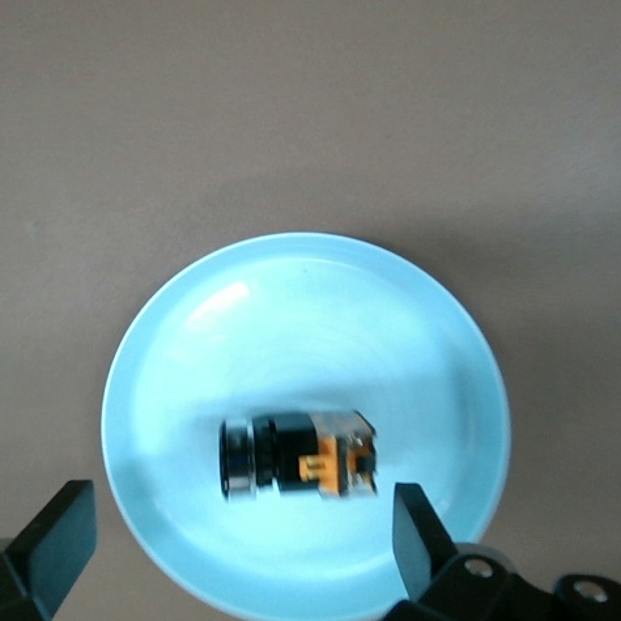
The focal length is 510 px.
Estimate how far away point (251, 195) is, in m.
0.240
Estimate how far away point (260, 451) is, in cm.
21.5
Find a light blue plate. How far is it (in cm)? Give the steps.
Location: (290, 320)
Edge pixels: (146, 549), (458, 303)
Size in pixels = sqrt((458 - 146)^2 + (549 - 303)^2) = 397 px
Real size: about 18.3 cm
Depth = focal length * real size / size in pixels = 510 * 18.3 / 397 = 23.5 cm
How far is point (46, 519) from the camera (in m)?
0.125
